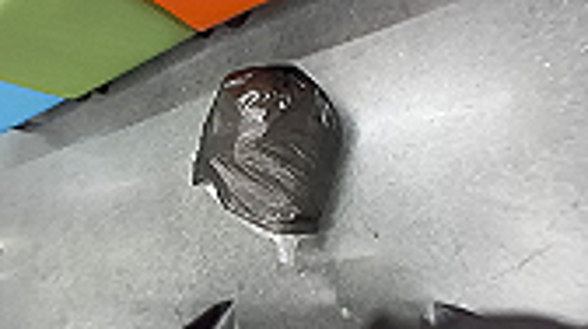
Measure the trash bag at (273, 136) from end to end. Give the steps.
True size ~ 30.4 cm
Endpoints: (247, 217), (297, 67)
Size in pixels = sqrt((297 - 247)**2 + (217 - 67)**2) = 158 px
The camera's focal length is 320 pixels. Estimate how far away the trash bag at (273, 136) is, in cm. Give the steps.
Distance = focal length * true size / size in pixels = 320 * 30.4 / 158 = 61.6 cm
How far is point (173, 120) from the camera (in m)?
0.997
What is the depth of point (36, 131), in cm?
144.0
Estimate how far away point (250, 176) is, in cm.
58.8
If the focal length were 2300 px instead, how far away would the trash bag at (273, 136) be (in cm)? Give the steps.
Distance = focal length * true size / size in pixels = 2300 * 30.4 / 158 = 442.5 cm
